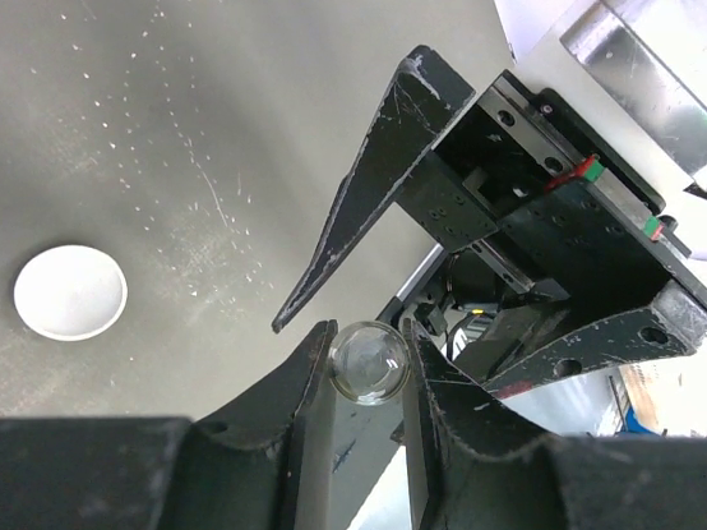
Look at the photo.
I need to know if the surface at column 199, row 144 is closer than 14 centimeters to the camera. Return JSON.
Answer:
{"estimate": false}
If I'm looking through this camera, how far away is the surface at column 613, row 125? Use cm. Roughly is fine. Return JSON.
Answer:
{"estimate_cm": 13}
Is it the case that the surface at column 662, row 351 is closer to the camera than the surface at column 194, row 386? Return JSON.
Answer:
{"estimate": true}
Quick sanity check: the surface at column 243, row 162 more than 47 centimeters out from the camera? Return JSON.
Answer:
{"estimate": false}
For the surface at column 73, row 464 and the surface at column 278, row 87, whose distance to the camera is larger? Return JSON.
Answer:
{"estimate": "surface at column 278, row 87"}
